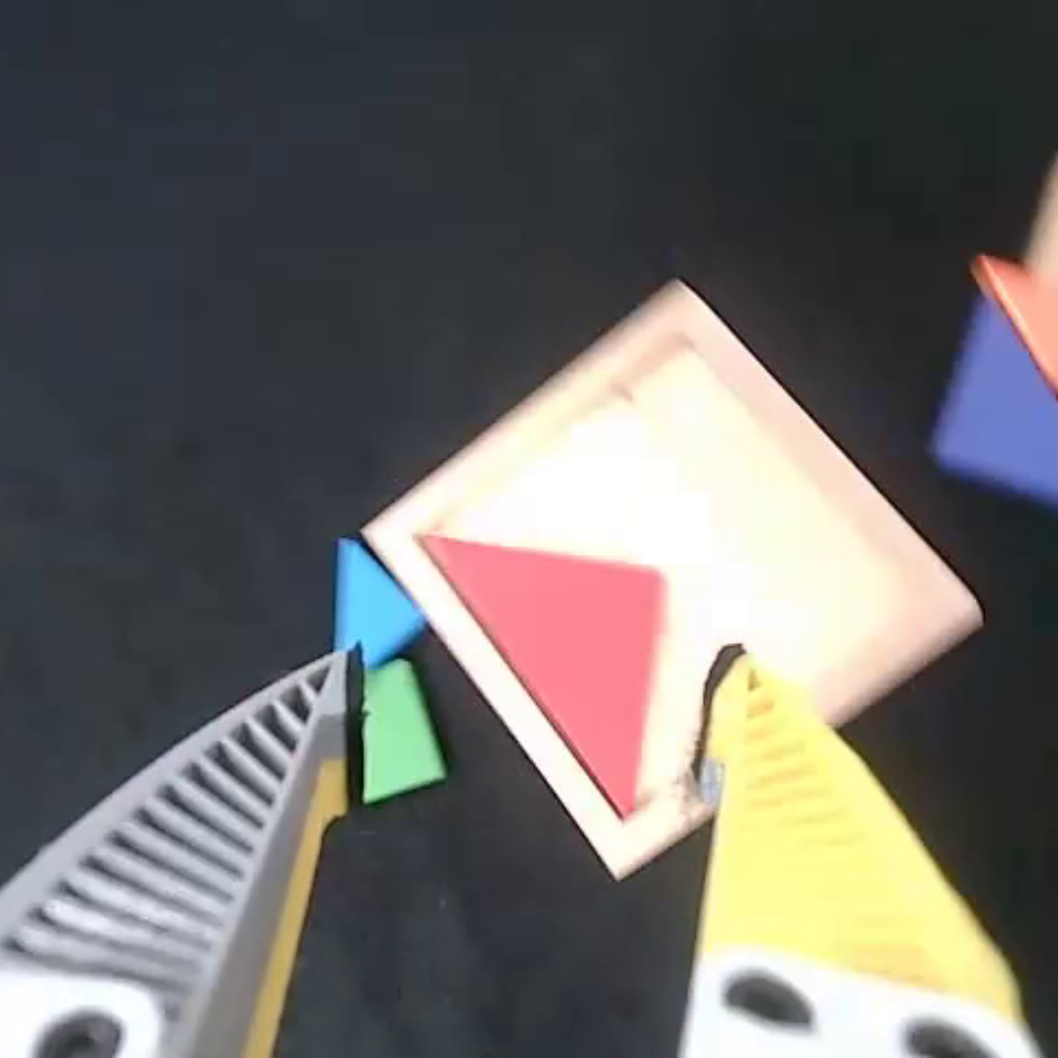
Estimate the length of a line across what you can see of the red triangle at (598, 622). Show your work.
Real size ≈ 5.1 cm
Edges: (519, 680), (662, 577)
Size in the image = sqrt((662 - 519)^2 + (680 - 577)^2) = 176 px
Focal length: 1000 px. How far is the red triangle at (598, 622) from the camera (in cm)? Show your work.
Depth = focal length * real size / size in the image = 1000 * 5.1 / 176 = 29.0 cm
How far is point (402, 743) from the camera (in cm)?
29.1
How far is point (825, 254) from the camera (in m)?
0.302
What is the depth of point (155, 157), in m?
0.358
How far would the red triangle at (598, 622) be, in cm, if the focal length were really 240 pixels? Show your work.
Depth = focal length * real size / size in the image = 240 * 5.1 / 176 = 7.0 cm
